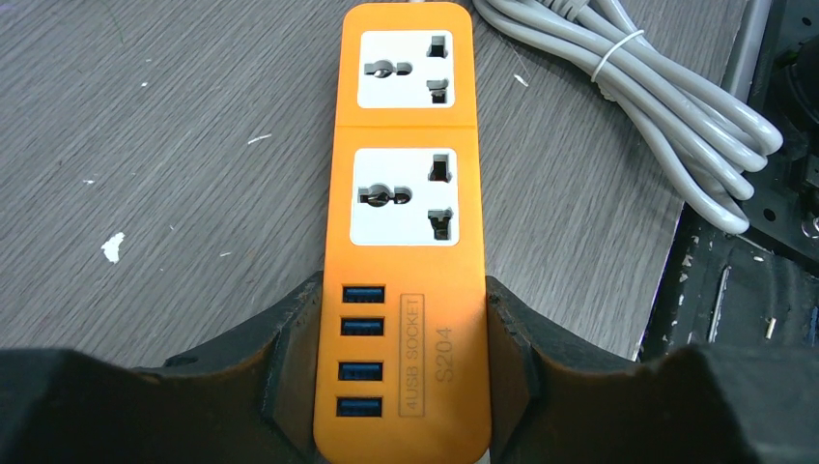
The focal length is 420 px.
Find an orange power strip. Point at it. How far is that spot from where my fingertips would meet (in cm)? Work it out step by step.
Where the fingertips would meet: at (402, 285), depth ≈ 14.9 cm
Orange power strip: at (402, 376), depth ≈ 11.3 cm
Forward = object depth - fingertip depth = 11.3 - 14.9 = -3.6 cm
Right of the fingertips ≈ 0.1 cm
Down from the fingertips ≈ 2.1 cm
Distance = √(forward² + right² + down²) = √((-3.6)² + 0.1² + 2.1²) = 4.2 cm
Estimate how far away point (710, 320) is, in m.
0.177
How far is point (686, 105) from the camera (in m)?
0.172
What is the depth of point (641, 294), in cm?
17.6
